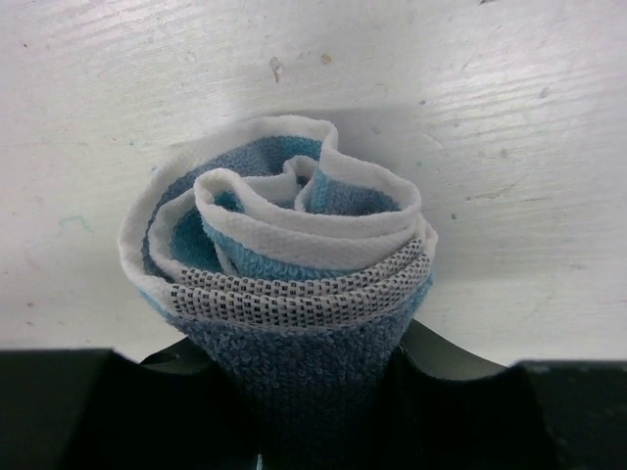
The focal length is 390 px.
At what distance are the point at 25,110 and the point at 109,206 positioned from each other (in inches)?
1.62

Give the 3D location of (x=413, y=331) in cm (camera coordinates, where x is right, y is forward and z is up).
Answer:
(2.2, 9.2, -2.2)

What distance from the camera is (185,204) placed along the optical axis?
0.311ft

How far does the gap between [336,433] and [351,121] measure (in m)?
0.089

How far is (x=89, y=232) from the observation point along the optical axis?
159 mm

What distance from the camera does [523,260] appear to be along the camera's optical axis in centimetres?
14.4

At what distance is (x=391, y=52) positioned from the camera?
110 millimetres

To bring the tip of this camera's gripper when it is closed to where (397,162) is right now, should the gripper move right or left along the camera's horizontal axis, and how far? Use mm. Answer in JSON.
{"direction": "right", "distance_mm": 26}

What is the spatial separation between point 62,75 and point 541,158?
0.514 ft

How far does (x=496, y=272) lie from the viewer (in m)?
0.148

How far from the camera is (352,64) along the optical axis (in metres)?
0.112

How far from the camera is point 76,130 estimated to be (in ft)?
0.439

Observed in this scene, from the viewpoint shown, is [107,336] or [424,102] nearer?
[424,102]

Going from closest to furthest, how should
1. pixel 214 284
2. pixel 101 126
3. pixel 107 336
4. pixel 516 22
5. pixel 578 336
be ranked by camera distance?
pixel 214 284, pixel 516 22, pixel 101 126, pixel 578 336, pixel 107 336

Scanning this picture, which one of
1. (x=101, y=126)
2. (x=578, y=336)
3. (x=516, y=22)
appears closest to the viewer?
(x=516, y=22)

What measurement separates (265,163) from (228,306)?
0.194ft

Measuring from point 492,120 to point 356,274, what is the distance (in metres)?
0.073

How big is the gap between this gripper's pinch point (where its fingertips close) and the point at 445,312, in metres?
0.056

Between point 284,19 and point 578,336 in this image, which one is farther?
point 578,336

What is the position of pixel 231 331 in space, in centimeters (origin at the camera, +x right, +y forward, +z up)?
(-1.7, 7.3, -1.7)

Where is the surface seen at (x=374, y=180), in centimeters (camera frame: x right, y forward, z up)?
(1.4, 10.1, 1.6)

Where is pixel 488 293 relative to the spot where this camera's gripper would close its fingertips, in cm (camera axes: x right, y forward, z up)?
(6.8, 0.5, -0.3)

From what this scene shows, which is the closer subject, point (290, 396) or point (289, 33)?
point (290, 396)

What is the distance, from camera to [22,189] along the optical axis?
151mm

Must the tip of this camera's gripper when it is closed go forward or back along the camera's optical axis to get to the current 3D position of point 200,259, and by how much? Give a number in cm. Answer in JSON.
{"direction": "back", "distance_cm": 5.8}

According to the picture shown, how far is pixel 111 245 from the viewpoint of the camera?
0.162 meters

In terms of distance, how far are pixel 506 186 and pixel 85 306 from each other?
0.632 ft
